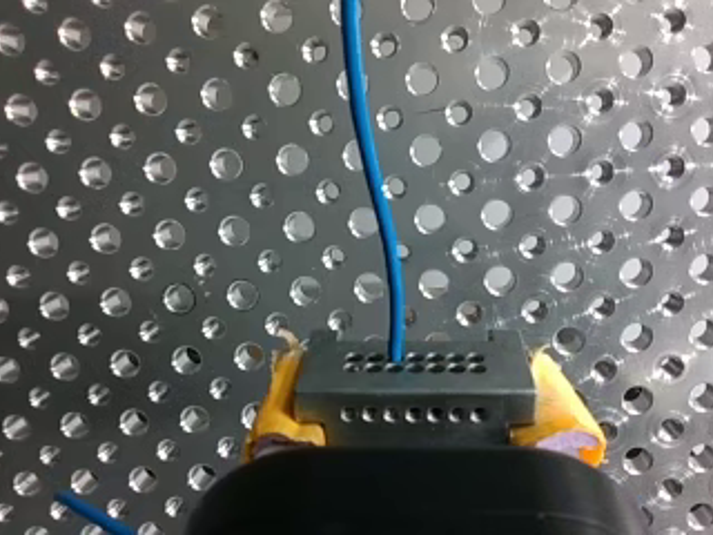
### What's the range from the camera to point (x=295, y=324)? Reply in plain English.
The z-distance from the camera to point (x=295, y=324) is 21.2 cm.

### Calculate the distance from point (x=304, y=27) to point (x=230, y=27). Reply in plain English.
distance from point (x=304, y=27) to point (x=230, y=27) is roughly 2.1 cm

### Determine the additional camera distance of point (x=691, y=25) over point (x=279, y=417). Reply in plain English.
The distance from the camera to point (x=691, y=25) minus the distance to point (x=279, y=417) comes out to 5.7 cm.

